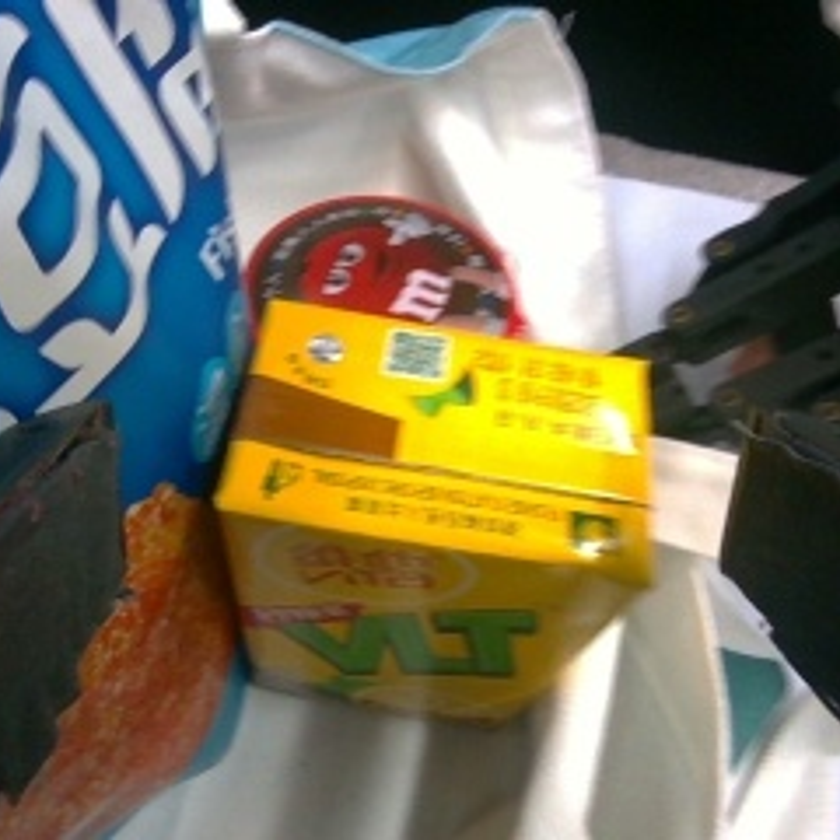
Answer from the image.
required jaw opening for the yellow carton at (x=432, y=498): 6 cm
